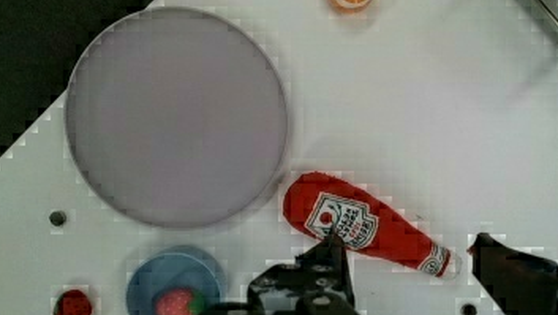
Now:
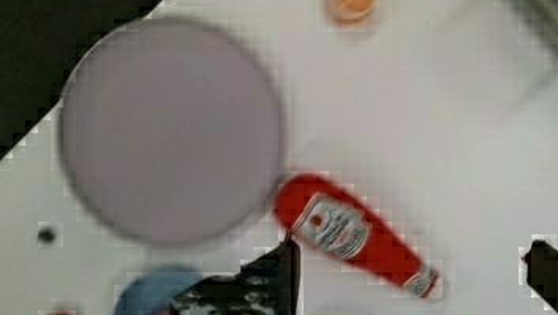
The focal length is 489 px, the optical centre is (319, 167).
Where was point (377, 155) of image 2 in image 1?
[377, 142]
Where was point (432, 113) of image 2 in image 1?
[432, 100]
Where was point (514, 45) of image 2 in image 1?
[514, 32]
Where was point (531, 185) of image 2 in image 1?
[531, 172]
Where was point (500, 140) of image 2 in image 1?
[499, 126]
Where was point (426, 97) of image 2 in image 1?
[426, 84]
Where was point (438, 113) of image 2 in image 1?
[438, 100]
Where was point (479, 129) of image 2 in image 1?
[479, 115]
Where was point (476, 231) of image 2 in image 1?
[476, 217]
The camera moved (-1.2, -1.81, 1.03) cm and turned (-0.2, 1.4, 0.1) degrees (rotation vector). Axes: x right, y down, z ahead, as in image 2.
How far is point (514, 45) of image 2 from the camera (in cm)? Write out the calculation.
Same point in image 1: (514, 32)
Lens distortion: small
Without the rotation = (514, 32) rotated by (0.2, -1.4, -0.1) degrees = (500, 31)
Disparity in x = 500 - 514 = -14 px
Pixels from centre = 500 - 319 = 181 px
Depth = (focal length * move right - pixels from centre * move ahead) / disparity = (489 * (-1.2) - 181 * 1.03) / (-14) = (-586.8 - 186.43) / (-14) = -773.23 / (-14) = 55.2 cm
